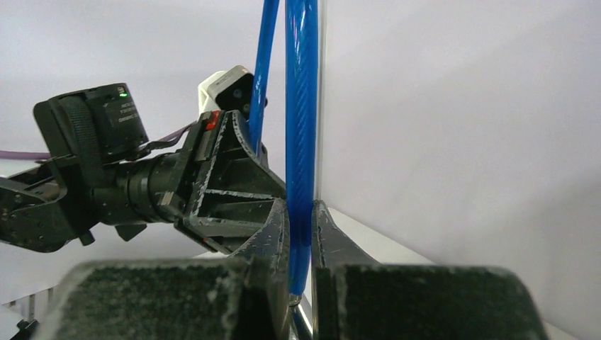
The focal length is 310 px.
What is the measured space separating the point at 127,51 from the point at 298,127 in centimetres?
66.2

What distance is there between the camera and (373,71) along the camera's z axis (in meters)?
0.792

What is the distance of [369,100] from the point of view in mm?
822

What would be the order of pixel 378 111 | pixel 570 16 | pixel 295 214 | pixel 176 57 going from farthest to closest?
pixel 378 111
pixel 176 57
pixel 570 16
pixel 295 214

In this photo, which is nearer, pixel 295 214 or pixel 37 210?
pixel 295 214

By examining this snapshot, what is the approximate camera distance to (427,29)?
0.659 m

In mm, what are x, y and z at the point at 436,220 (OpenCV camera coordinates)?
(326, 123, 742)

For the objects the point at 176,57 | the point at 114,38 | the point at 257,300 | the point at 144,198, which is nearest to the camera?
the point at 257,300

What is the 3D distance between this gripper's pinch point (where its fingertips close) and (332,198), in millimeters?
884

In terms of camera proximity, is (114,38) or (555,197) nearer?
(555,197)

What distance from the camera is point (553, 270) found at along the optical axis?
0.572 meters

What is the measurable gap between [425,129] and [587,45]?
304mm

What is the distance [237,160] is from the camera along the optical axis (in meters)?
0.220

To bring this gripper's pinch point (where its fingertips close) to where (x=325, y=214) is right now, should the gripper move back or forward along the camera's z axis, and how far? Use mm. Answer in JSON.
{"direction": "back", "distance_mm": 29}

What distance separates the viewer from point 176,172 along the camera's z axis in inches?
8.04

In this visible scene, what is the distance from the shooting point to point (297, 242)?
0.420ft

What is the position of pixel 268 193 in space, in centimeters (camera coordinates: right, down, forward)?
(-2.2, 1.5, 19.8)

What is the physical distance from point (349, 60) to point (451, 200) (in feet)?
1.495

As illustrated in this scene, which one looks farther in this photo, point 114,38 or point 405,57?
point 405,57

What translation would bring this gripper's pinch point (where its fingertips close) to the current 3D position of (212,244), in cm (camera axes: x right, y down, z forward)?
(-6.3, 3.4, 6.5)

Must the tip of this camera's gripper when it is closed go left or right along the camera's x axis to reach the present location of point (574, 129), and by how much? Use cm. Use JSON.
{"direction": "right", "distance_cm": 45.6}

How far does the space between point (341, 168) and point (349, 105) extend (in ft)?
0.658

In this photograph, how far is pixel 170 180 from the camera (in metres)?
0.201

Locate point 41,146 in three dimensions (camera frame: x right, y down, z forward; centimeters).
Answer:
(-50.4, -4.5, 58.0)

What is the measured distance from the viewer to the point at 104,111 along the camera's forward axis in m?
0.228

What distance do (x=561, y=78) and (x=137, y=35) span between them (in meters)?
0.794

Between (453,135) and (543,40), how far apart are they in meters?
0.225
